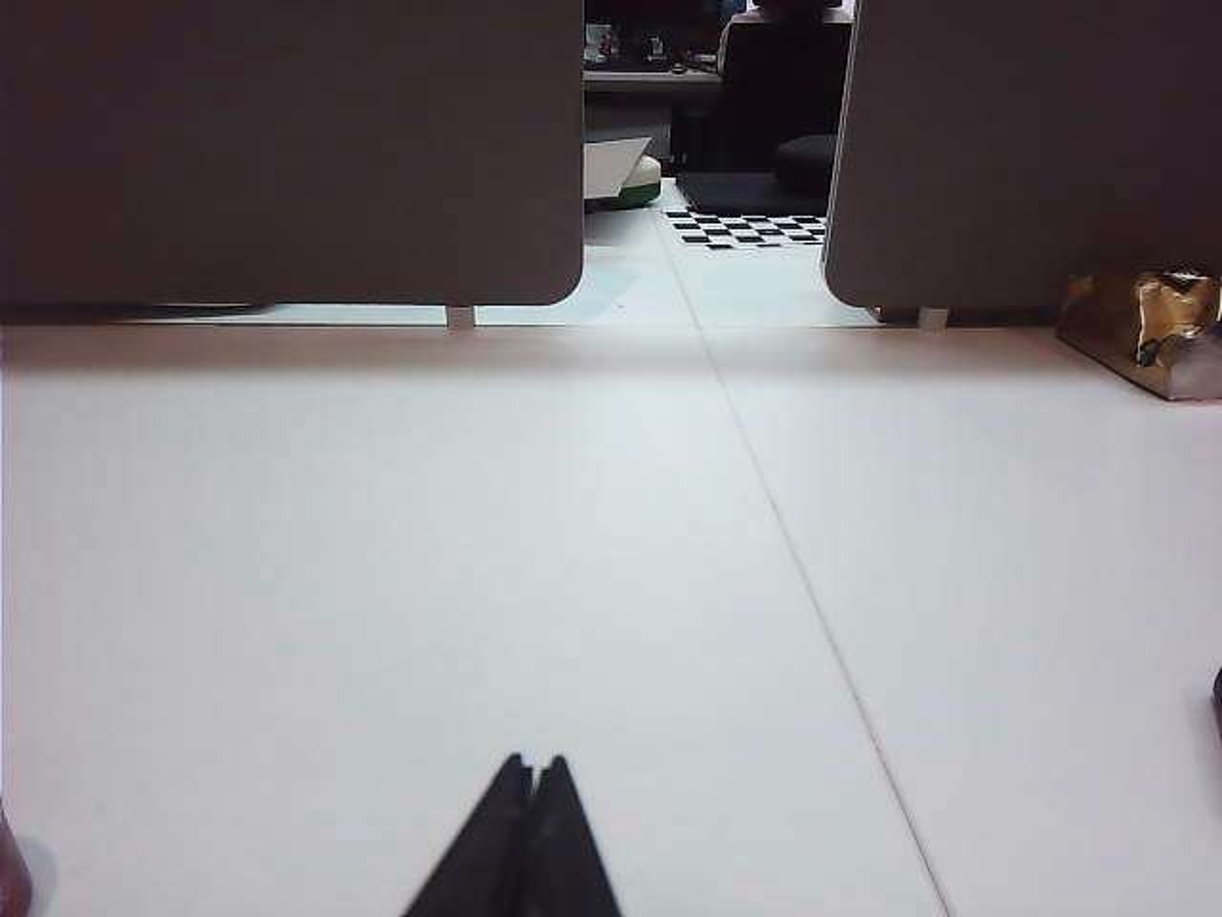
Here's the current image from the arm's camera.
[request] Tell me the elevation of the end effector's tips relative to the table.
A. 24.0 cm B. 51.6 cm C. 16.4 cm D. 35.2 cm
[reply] C
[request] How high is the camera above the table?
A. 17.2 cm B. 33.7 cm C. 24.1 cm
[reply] C
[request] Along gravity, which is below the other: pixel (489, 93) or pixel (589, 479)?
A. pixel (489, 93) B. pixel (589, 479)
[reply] B
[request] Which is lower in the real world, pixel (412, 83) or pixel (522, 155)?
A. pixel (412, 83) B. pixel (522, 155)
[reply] B
